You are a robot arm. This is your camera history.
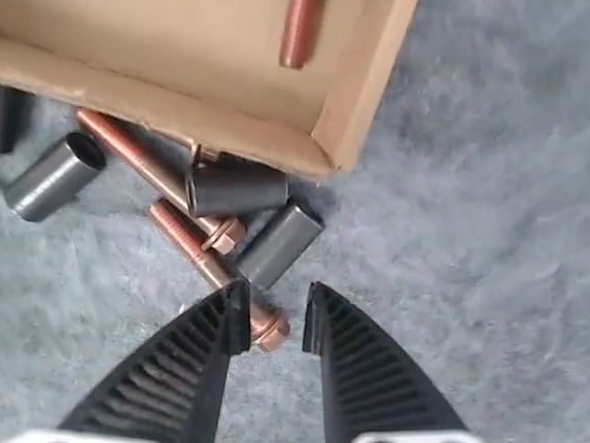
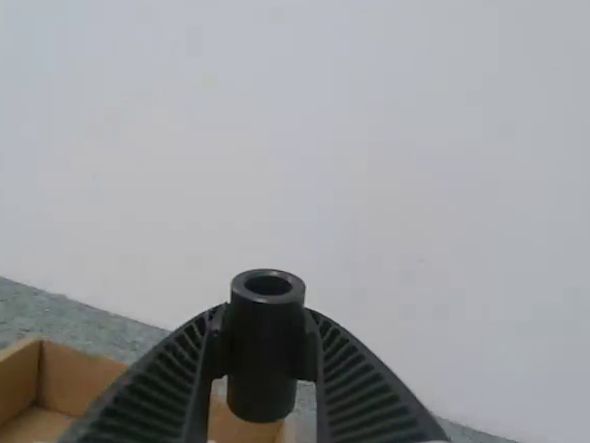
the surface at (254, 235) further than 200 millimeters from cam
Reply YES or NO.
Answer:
YES.
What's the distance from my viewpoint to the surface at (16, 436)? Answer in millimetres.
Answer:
317 millimeters.
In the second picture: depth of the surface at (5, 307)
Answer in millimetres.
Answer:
452 millimeters.
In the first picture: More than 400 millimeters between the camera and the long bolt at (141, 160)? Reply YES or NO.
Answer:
NO.
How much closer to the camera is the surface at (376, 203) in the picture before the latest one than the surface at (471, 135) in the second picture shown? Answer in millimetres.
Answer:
258 millimeters.
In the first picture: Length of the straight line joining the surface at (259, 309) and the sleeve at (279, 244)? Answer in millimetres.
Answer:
35 millimeters.
